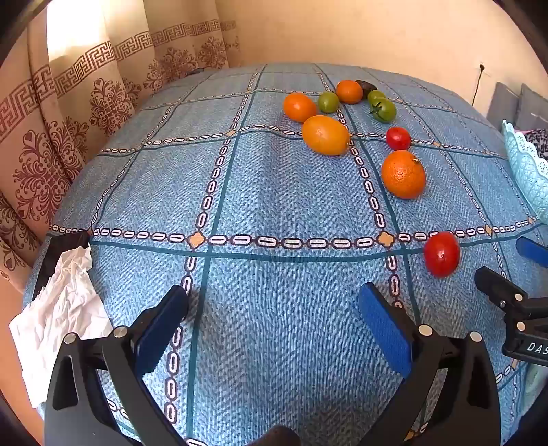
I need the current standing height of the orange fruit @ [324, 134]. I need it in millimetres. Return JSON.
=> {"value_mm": 28}
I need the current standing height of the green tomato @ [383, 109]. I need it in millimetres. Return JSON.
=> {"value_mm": 27}
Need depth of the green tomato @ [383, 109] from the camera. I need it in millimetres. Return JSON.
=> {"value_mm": 199}
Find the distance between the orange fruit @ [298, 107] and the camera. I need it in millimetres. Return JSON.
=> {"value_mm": 199}
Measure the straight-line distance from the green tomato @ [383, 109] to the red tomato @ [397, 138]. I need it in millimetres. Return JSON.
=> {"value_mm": 62}
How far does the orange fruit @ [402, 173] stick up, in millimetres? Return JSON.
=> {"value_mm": 31}
